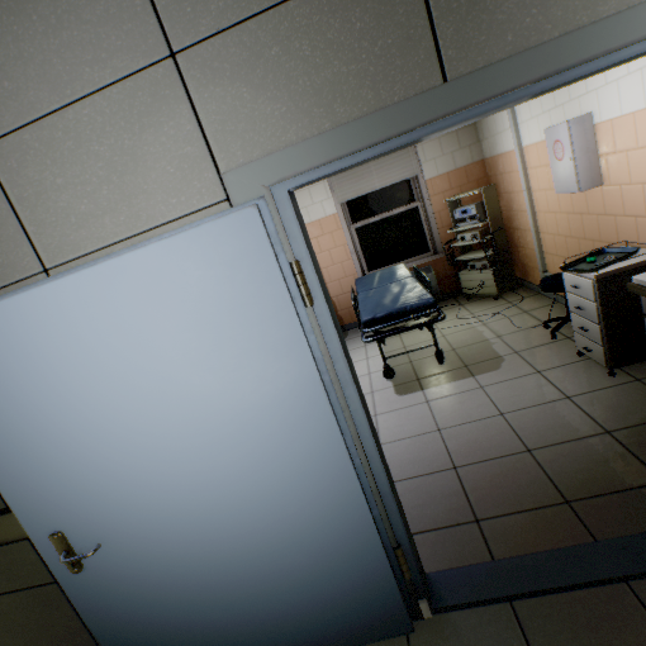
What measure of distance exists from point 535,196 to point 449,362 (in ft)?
7.20

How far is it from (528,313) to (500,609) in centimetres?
379

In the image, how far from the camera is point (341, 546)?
1751 mm

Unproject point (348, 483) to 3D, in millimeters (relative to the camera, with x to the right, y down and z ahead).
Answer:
(104, 663, 1671)

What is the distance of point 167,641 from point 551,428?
270 centimetres

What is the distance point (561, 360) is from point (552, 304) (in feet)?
4.90

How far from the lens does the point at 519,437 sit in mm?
2965

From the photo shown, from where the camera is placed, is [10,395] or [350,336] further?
[350,336]

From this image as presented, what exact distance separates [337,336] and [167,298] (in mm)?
654

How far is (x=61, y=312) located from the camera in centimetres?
145

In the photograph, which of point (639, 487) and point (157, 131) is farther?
point (639, 487)

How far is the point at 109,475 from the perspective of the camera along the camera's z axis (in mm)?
1627

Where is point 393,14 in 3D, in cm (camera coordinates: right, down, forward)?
(22, -97, 130)

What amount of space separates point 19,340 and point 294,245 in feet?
3.58

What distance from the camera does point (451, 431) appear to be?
3.29 metres

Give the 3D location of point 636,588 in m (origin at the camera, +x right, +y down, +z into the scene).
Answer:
(1.36, 1.16, 1.81)

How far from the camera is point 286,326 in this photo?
4.89ft

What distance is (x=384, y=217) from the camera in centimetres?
638

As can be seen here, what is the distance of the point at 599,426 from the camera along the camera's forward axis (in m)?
2.82

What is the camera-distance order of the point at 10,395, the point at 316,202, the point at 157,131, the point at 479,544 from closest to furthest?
1. the point at 157,131
2. the point at 10,395
3. the point at 479,544
4. the point at 316,202

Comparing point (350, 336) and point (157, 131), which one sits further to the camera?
point (350, 336)

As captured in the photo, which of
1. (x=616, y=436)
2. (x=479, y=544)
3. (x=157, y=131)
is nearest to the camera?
(x=157, y=131)

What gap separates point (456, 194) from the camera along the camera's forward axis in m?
6.15
